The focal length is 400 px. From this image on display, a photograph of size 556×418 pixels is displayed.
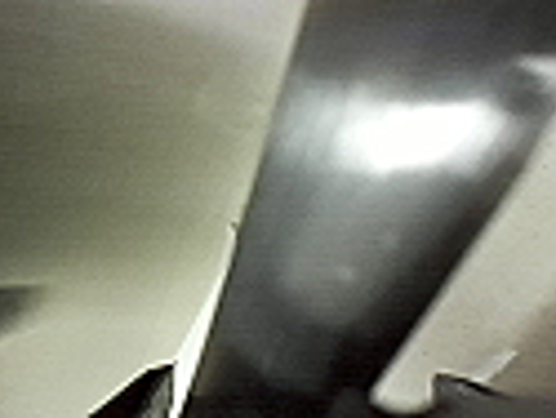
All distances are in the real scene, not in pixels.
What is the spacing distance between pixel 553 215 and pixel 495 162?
0.697m

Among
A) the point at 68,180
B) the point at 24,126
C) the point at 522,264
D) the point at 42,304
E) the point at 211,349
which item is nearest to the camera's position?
the point at 211,349

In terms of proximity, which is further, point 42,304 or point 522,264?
point 522,264

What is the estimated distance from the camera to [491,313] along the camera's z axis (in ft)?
2.259

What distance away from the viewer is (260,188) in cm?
7.2

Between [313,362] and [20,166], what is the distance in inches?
5.06

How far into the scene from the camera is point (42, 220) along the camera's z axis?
16.4 cm

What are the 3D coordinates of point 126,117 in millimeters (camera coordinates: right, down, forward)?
(-67, -41, 172)

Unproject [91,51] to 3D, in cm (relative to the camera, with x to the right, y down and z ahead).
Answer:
(-6.6, -5.6, 13.6)

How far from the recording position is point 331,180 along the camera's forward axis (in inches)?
2.72

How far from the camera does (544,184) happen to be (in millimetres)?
641

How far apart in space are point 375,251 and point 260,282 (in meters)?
0.022

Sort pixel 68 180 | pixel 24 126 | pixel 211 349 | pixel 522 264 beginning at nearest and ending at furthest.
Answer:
pixel 211 349 < pixel 24 126 < pixel 68 180 < pixel 522 264

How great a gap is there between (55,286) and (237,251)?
0.168 metres

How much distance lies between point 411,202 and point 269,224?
0.95 inches

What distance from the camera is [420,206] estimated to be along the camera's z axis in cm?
6.8

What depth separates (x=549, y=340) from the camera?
69.9 cm

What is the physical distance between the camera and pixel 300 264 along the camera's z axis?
7.6 centimetres

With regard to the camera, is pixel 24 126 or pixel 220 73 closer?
pixel 24 126

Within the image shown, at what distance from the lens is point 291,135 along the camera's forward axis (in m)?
0.073

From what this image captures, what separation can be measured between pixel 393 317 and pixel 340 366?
14mm

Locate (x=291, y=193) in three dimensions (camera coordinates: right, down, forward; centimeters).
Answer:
(0.2, -0.3, 7.3)

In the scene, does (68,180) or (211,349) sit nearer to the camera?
(211,349)
